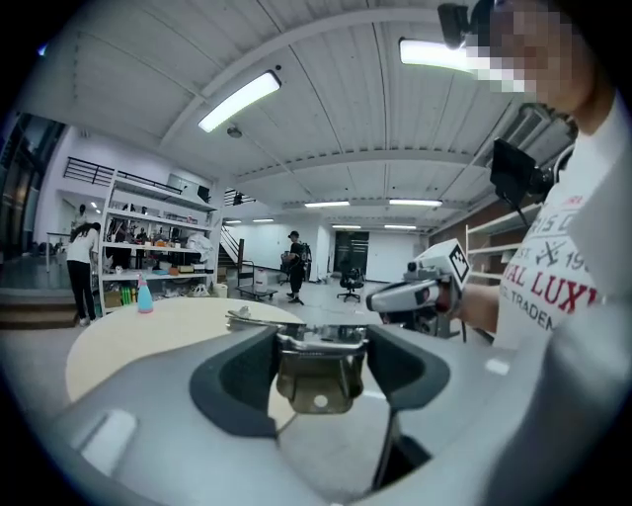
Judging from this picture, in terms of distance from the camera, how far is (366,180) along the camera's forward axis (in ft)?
9.619

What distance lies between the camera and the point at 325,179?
305.5 centimetres

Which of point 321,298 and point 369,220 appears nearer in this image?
point 321,298

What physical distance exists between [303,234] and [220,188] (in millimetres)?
2879

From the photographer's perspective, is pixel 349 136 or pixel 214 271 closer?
pixel 349 136

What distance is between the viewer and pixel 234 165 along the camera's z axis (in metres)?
2.597

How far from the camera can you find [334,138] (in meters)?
1.887

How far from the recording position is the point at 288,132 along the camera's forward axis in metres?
1.799

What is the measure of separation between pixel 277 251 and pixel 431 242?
17.659 ft

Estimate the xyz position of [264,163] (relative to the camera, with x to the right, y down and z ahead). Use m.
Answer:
(-1.038, -1.757, 2.594)

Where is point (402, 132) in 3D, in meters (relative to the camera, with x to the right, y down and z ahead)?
(1.155, -1.622, 1.530)

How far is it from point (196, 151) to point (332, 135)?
245.0 cm

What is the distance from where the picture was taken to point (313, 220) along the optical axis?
4915 mm

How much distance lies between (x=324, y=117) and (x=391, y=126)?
87.1 cm

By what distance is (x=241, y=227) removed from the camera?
5.481 metres

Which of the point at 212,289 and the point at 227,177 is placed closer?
the point at 212,289

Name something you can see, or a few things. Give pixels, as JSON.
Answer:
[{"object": "bracket", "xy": [316, 372]}]

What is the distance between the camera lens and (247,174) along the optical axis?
9.680 feet
